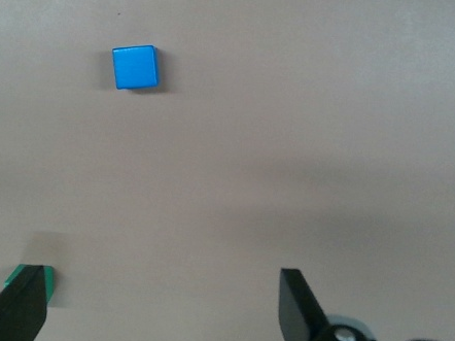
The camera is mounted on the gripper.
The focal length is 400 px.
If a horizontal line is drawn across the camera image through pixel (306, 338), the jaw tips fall above it.
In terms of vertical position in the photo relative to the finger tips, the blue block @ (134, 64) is further up.
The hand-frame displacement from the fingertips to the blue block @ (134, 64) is 2.2 in left, 4.1 in up and 13.0 in forward.
